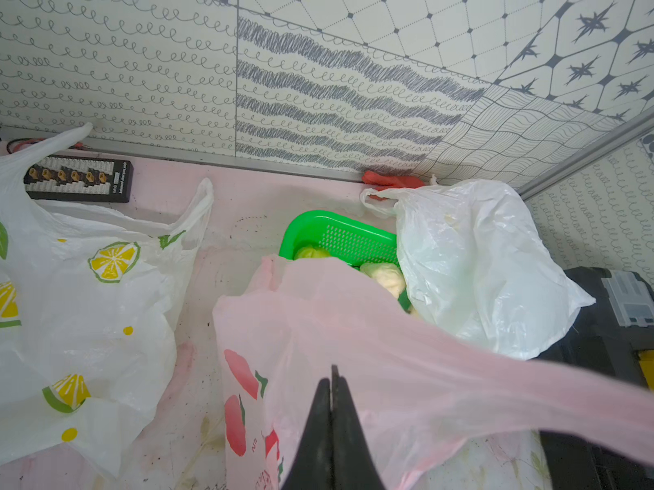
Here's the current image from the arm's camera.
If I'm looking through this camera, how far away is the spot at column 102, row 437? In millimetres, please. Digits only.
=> 314
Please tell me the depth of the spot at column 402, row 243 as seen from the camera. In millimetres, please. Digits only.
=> 465
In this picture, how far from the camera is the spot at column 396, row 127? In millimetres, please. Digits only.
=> 530
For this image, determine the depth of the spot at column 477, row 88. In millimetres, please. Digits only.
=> 464
